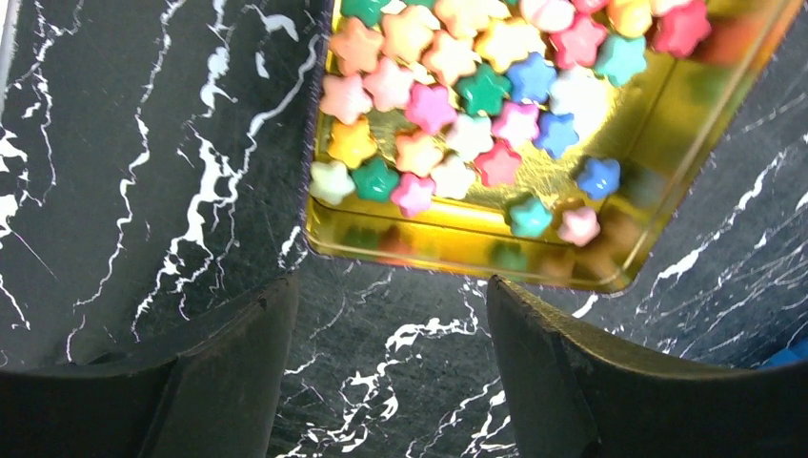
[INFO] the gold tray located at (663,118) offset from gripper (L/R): 14 cm to the right
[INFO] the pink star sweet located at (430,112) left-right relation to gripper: right
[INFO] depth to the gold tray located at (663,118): 20 cm
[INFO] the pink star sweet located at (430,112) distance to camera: 19 cm
